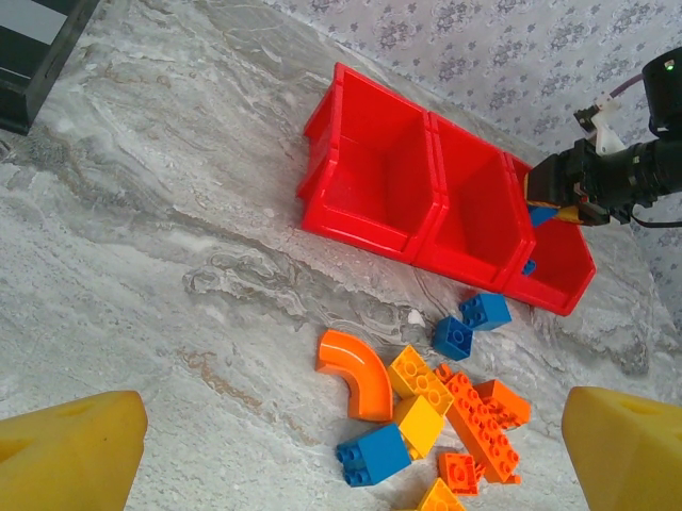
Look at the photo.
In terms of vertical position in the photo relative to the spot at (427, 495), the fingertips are further up.
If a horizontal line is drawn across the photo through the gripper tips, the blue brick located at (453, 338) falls above it.
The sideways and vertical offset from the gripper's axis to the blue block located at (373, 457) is 17 millimetres to the right and 187 millimetres down.
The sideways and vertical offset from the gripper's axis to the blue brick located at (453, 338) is 100 millimetres to the right and 176 millimetres down.
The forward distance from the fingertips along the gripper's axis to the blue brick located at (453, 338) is 266 millimetres.
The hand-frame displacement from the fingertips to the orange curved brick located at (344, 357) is 5 millimetres to the left, 152 millimetres down and 206 millimetres forward.
